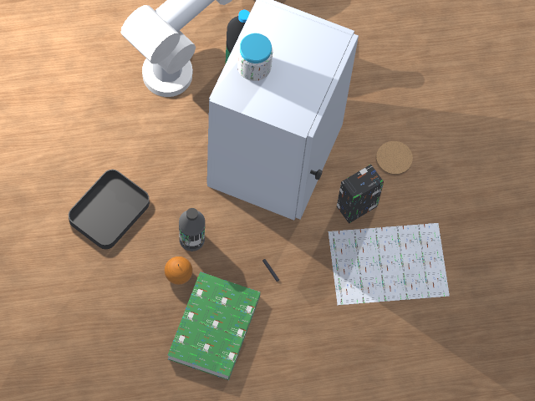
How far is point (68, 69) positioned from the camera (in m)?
4.845

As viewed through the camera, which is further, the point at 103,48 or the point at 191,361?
the point at 103,48

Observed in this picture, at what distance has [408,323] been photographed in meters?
4.583

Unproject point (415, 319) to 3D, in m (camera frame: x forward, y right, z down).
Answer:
(4.589, 0.387, 0.311)

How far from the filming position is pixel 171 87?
479.7 cm

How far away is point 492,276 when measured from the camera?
4647 mm

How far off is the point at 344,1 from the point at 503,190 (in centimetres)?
71.7

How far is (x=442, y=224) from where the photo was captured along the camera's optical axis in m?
4.703

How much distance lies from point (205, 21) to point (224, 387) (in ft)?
3.521

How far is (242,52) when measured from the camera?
4208mm

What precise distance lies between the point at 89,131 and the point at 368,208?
0.786 meters

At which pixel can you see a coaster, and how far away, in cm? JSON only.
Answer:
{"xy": [394, 157], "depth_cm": 477.4}

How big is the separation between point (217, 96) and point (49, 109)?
0.704m

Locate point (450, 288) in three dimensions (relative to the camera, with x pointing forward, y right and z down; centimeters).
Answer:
(462.9, 48.3, 23.2)

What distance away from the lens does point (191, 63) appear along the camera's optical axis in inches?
191.69

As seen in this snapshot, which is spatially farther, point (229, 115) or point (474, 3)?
point (474, 3)

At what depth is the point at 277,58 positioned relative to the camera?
14.174 ft
